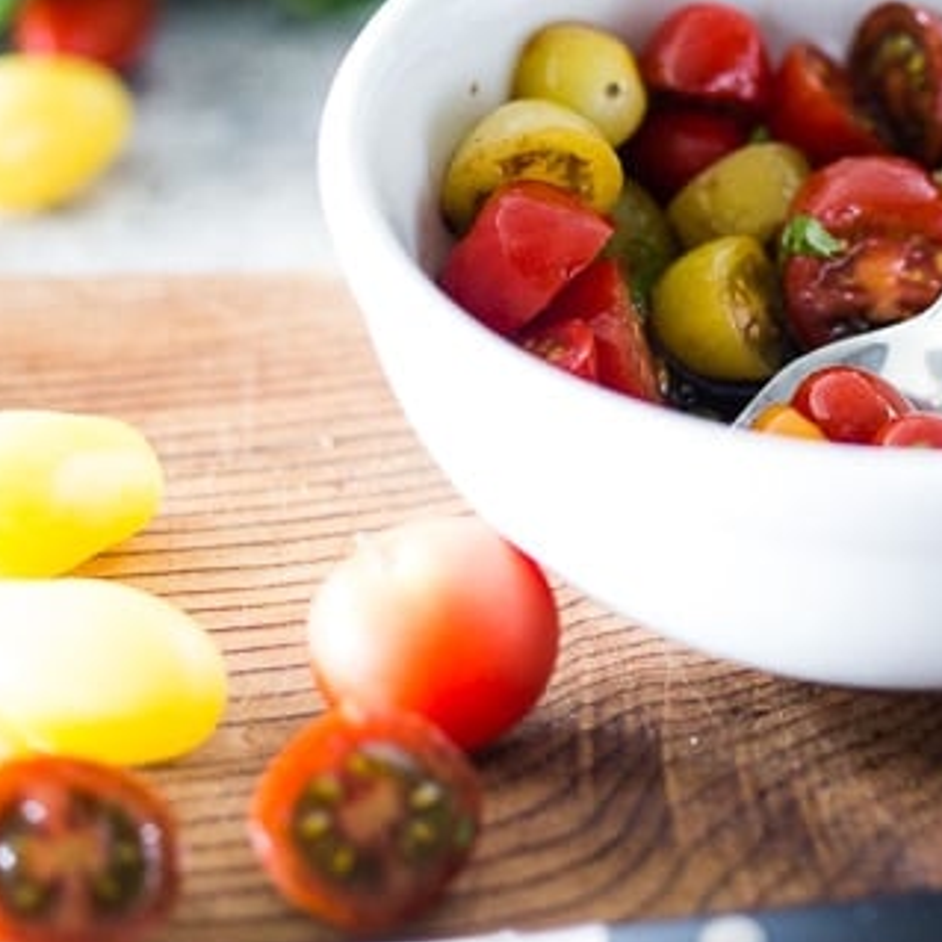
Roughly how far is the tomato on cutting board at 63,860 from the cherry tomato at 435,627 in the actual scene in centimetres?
5.3

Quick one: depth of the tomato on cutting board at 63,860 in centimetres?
42.1

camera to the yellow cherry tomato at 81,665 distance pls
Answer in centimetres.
44.4

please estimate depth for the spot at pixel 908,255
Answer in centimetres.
48.8

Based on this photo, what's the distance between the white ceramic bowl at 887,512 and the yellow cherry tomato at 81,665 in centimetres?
9.7

